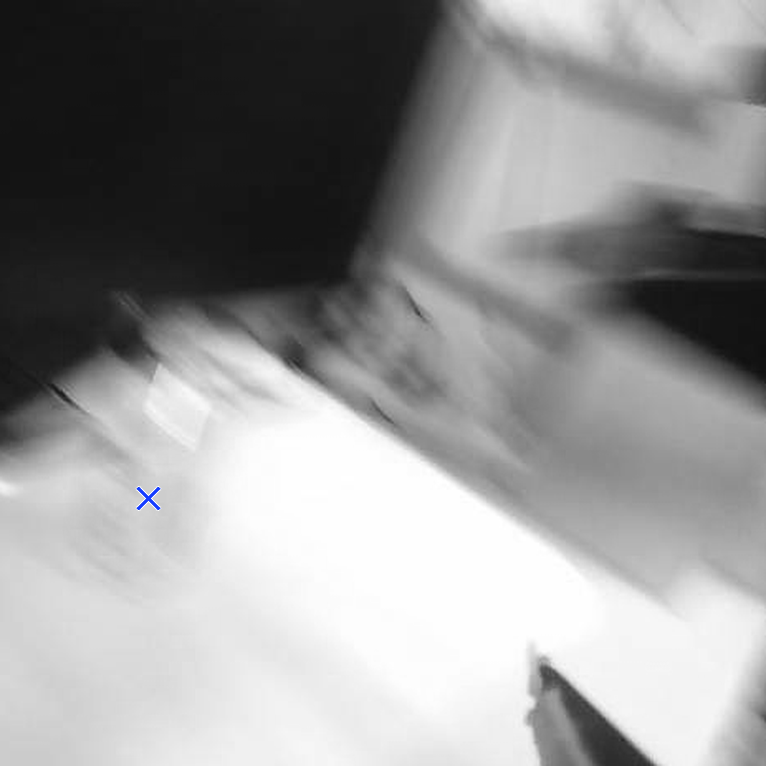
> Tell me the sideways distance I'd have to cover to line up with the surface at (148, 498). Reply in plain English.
Roughly 84 mm to the left for the surface at (148, 498).
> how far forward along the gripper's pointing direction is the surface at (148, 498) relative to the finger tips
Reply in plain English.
Close to 264 mm.
